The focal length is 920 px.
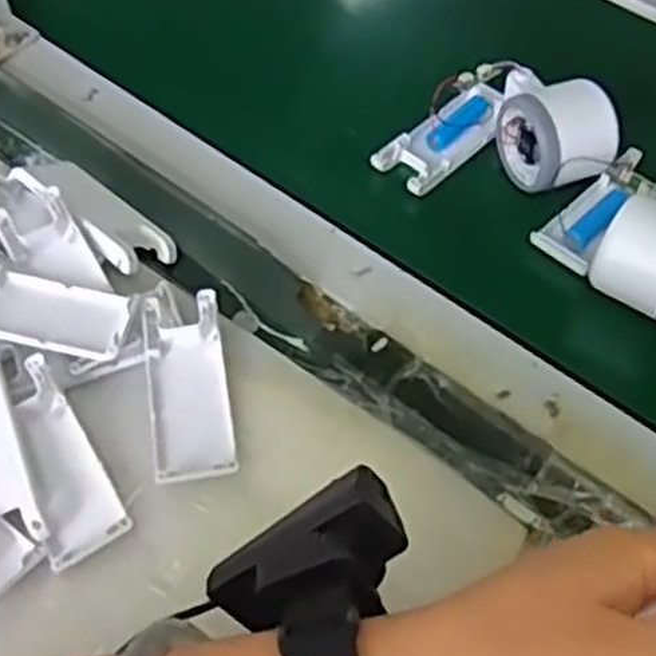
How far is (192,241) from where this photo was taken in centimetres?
53.1

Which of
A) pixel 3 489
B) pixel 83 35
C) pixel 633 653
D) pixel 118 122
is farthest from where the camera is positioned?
pixel 83 35

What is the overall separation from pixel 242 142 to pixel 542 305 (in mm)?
343

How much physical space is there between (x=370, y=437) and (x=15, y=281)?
201 mm

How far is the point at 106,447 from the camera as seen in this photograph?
1.480ft

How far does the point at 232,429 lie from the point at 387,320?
10.7 centimetres

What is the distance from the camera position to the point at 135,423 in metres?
0.456

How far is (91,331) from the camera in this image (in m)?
0.469

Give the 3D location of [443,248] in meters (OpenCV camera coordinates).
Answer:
(0.071, -0.049, 0.558)

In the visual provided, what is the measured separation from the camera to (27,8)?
0.644 meters

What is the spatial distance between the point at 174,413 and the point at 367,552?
164 millimetres

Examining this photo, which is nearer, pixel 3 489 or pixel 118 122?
pixel 3 489

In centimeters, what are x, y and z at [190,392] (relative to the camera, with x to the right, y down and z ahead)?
(-6.8, 3.2, 45.9)

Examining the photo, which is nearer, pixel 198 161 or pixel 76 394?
pixel 76 394

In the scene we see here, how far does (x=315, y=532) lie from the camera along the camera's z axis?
32.1 centimetres

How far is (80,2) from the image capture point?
674 millimetres

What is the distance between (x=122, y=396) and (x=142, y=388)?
1.2 cm

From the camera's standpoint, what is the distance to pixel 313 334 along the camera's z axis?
1.633 ft

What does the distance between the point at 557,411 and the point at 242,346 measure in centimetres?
16.6

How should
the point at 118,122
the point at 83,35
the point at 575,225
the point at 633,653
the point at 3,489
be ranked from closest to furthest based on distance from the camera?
the point at 633,653
the point at 3,489
the point at 575,225
the point at 118,122
the point at 83,35

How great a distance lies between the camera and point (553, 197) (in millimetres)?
546

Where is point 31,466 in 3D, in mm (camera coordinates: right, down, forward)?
(-139, 65, 438)

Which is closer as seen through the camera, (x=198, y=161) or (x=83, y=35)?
(x=198, y=161)
